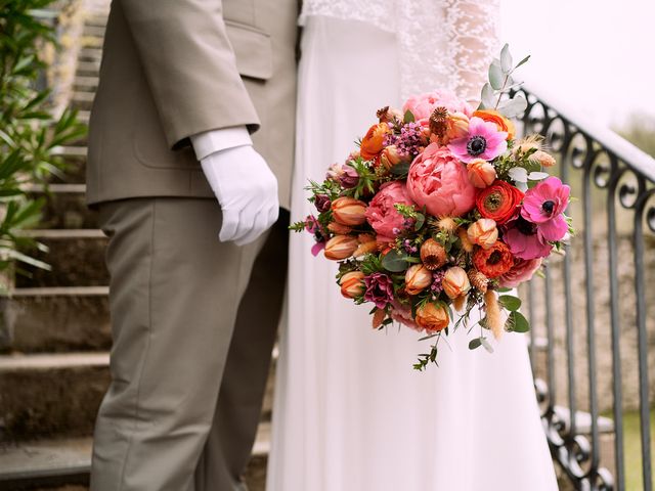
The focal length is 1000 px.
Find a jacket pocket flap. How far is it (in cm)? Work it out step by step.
Location: (251, 50)
Edge pixels: (229, 20), (267, 79)
Size in the image = √((267 − 229)² + (79 − 20)²) = 70 px
Real size ≈ 10.7 cm
Distance from the camera = focal length × real size / size in the image = 1000 × 10.7 / 70 = 152.9 cm
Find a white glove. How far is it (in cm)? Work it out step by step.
Location: (242, 190)
Edge pixels: (223, 130), (256, 237)
Size in the image = √((256 − 223)² + (237 − 130)²) = 112 px
Real size ≈ 16.1 cm
Distance from the camera = focal length × real size / size in the image = 1000 × 16.1 / 112 = 143.8 cm
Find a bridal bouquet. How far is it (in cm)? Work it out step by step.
Location: (441, 215)
Edge pixels: (374, 325), (524, 61)
Size in the image = √((524 − 374)² + (325 − 61)²) = 304 px
Real size ≈ 39.7 cm
Distance from the camera = focal length × real size / size in the image = 1000 × 39.7 / 304 = 130.6 cm
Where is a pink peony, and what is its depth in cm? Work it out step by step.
Location: (440, 183)
Edge pixels: (420, 153), (463, 214)
Size in the image = √((463 − 420)² + (214 − 153)²) = 75 px
Real size ≈ 9.6 cm
Distance from the camera = focal length × real size / size in the image = 1000 × 9.6 / 75 = 128.0 cm
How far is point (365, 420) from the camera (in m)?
1.589
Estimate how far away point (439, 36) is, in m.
1.526
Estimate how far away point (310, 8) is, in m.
1.618
